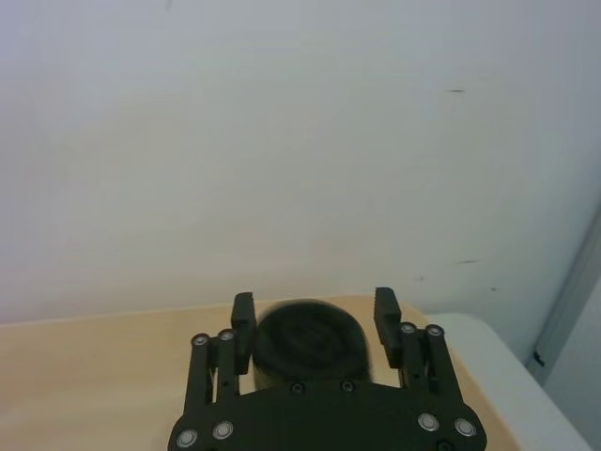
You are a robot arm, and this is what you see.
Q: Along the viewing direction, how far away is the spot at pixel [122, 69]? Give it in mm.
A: 257
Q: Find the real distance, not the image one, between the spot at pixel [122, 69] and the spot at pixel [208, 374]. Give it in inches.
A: 9
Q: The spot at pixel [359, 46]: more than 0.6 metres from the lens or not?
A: No.
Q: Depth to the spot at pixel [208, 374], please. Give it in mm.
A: 134
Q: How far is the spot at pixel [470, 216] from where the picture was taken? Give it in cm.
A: 37
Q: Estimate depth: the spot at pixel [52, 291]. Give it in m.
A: 0.33
